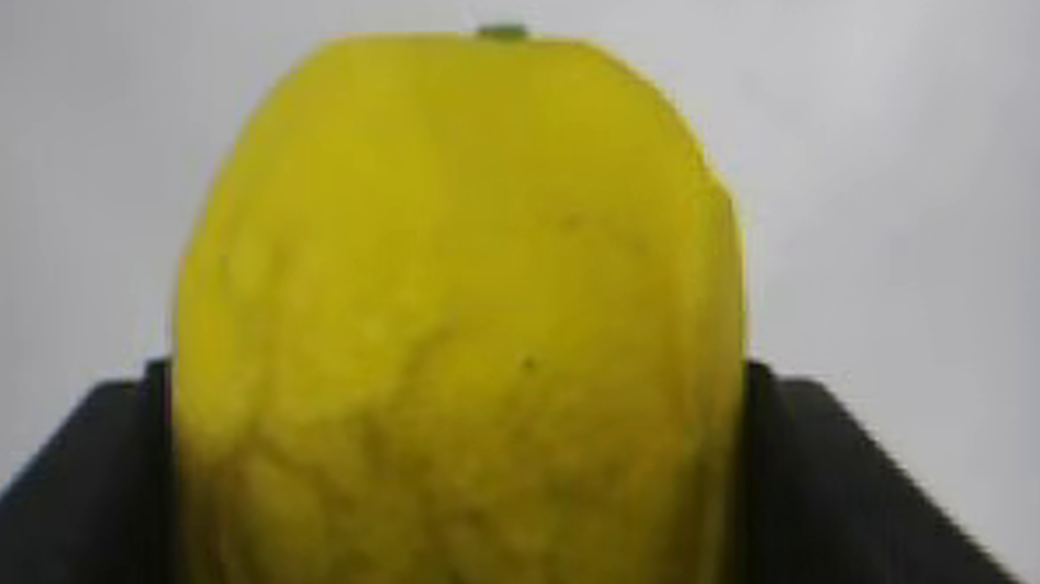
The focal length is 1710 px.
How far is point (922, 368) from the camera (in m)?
0.25
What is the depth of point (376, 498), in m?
0.10
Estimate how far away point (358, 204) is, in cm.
10.0
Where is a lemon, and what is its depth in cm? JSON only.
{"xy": [463, 312], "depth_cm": 9.7}
